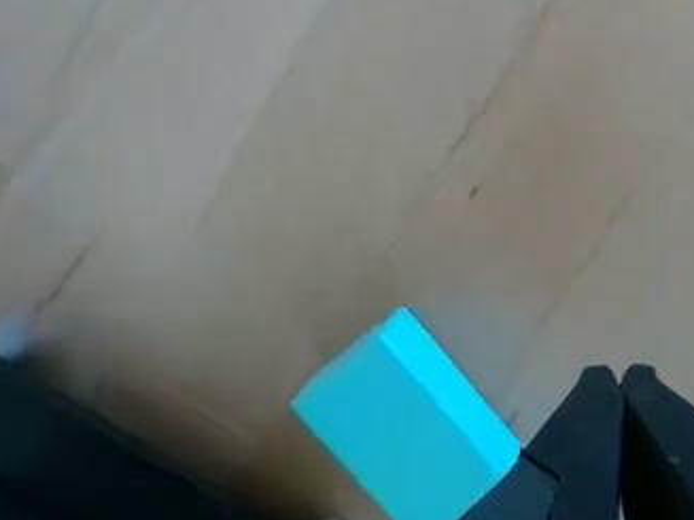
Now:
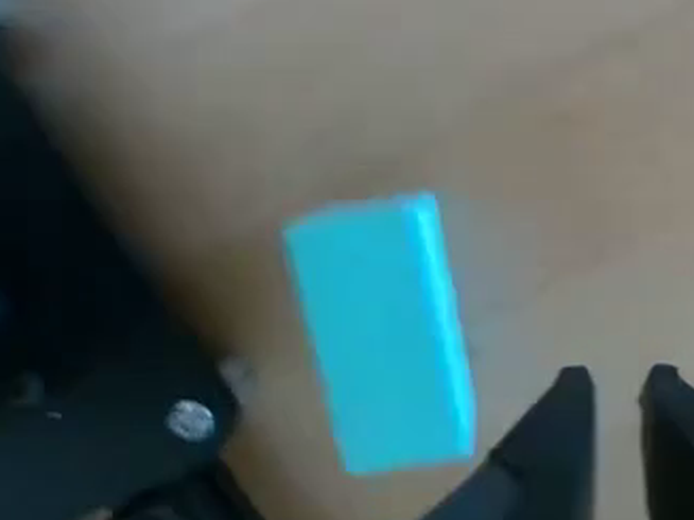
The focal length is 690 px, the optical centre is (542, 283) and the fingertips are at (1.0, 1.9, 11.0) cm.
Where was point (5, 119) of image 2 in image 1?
[55, 425]
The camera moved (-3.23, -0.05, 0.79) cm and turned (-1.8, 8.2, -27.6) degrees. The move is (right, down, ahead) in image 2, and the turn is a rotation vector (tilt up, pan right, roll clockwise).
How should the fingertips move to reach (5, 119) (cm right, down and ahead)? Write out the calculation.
In image 1: (55, 425)
Lens distortion: small
Corrected for the turn = (55, 425) rotated by (1.8, -8.2, 27.6) degrees = (-115, 123)
Disparity in x = -115 - 5 = -120 px
Pixels from centre = -115 - 542 = -657 px
Depth = (focal length * move right - pixels from centre * move ahead) / disparity = (690 * (-3.23) - (-657) * 0.79) / (-120) = (-2228.7 - (-519.03)) / (-120) = -1709.67 / (-120) = 14.2 cm
Right of the camera ≈ -11.2 cm
Down from the camera ≈ -3.4 cm
Offset = (right, down, depth) - fingertips = (-11.2, -3.4, 14.2) - (1.0, 1.9, 11.0) = (-12.2, -5.3, 3.2) cm
Between the fingers? no
